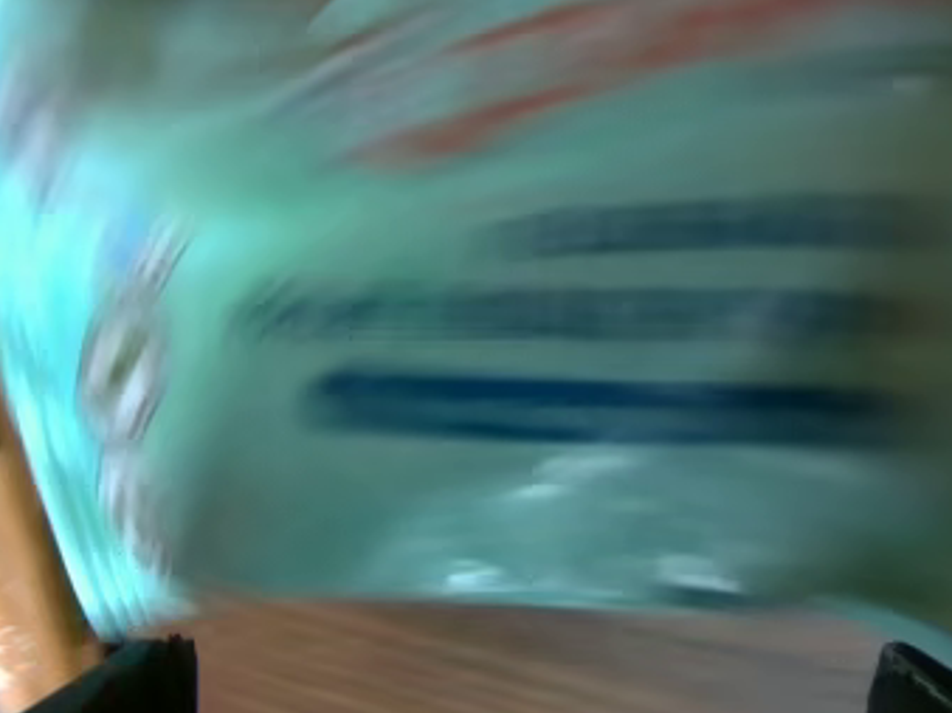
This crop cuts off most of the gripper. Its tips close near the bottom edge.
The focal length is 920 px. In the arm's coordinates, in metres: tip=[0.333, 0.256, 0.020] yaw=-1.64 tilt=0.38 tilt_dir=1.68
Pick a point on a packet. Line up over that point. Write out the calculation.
Packet: pixel (666, 257)
Where the gripper would land: (594, 550)
Gap right in the picture ≈ 0.005 m
Gap up in the picture ≈ 0.039 m
Picture right, in the arm's axes = (cos(yaw), sin(yaw)) = (cos(-1.64), sin(-1.64)) = (-0.069, -0.998)
Picture up, in the arm's axes = (-sin(yaw), cos(yaw)) = (0.998, -0.069)
Move = gap right × picture right + gap up × picture up = 0.005 × (-0.069, -0.998) + 0.039 × (0.998, -0.069) = (0.039, -0.008) m
New position = tip + move = (0.333, 0.256) + (0.039, -0.008) = (0.372, 0.248) m
Distance to move = √(0.039² + (-0.008)²) = 0.040 m
Lined up already (within 0.02 m)? 0.040 ≥ 0.02, so no
